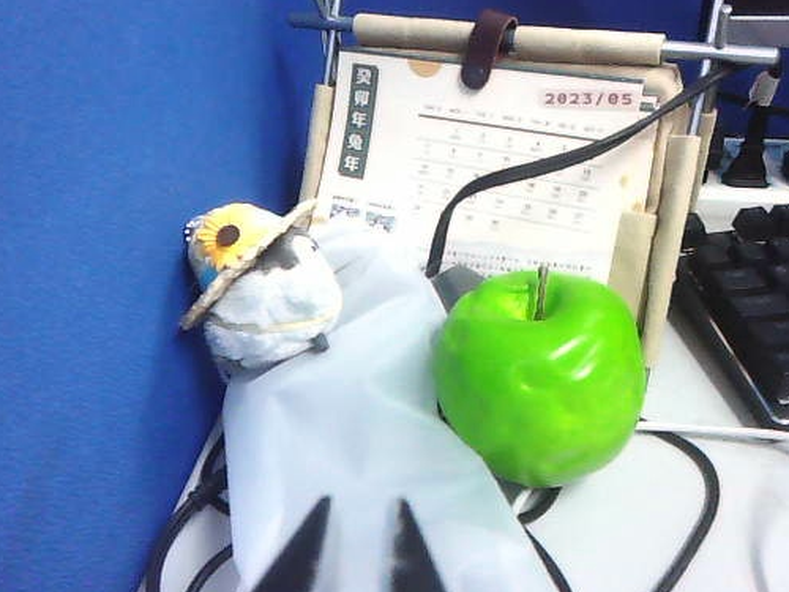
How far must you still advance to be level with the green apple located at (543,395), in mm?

121mm

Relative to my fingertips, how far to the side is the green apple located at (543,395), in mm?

right by 46mm

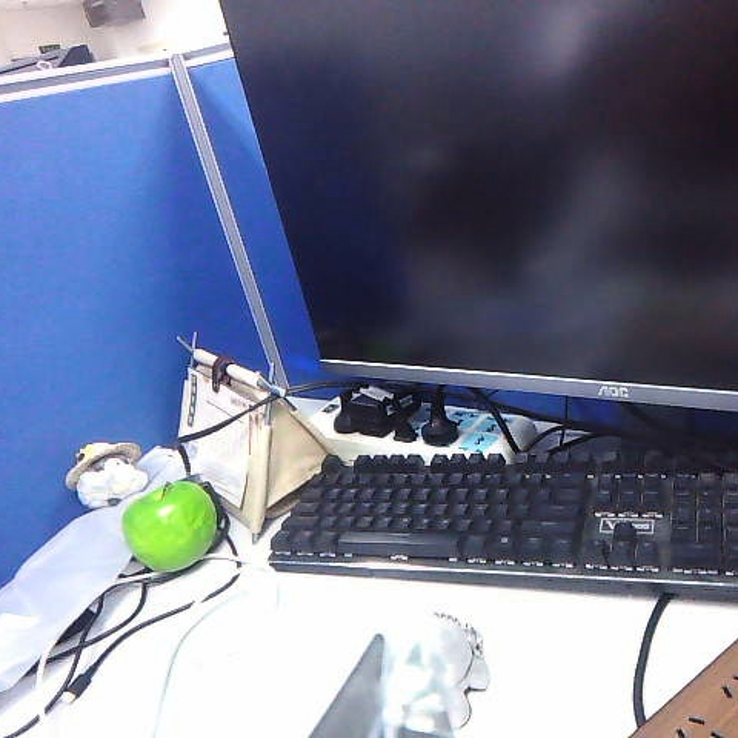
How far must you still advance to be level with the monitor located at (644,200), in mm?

395mm

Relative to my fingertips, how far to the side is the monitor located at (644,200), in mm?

right by 125mm

